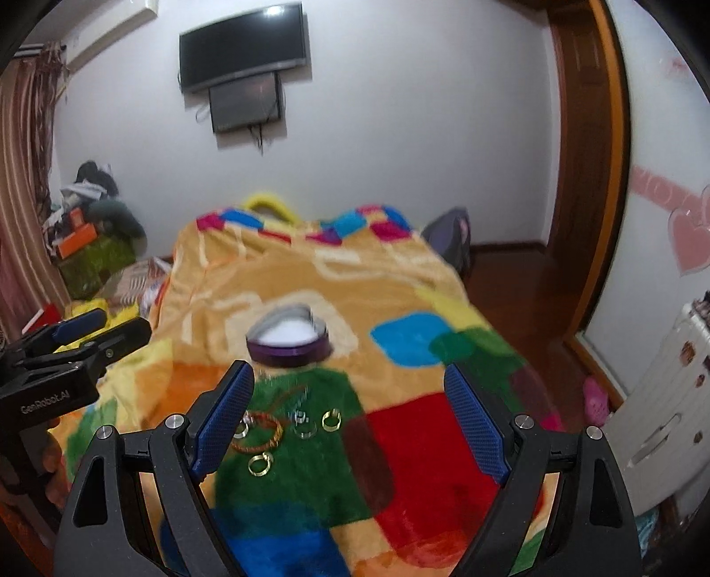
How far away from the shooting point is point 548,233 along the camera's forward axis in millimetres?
1694

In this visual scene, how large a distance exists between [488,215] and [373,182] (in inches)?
33.51

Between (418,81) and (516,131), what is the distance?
0.763 m

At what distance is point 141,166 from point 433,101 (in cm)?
184.4

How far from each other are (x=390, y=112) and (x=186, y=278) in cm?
135.1

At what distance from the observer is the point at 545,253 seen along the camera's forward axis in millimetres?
1772

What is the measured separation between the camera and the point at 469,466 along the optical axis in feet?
0.576

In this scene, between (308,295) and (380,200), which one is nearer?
(308,295)

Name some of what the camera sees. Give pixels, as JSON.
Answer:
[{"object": "bracelet", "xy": [262, 435]}, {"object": "TV", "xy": [244, 48]}, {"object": "white cabinet", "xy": [666, 399]}]

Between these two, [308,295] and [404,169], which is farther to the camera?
[404,169]

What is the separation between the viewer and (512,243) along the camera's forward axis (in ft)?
5.891

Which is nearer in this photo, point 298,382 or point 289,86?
point 298,382

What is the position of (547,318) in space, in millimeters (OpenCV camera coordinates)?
(1080, 134, 1176)

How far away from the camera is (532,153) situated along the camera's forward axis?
1.418 metres

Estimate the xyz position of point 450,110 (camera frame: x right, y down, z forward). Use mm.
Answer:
(621, -1092, 1278)

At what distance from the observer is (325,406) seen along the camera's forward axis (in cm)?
25.3

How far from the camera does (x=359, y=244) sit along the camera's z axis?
0.810 meters

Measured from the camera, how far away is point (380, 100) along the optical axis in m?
1.242
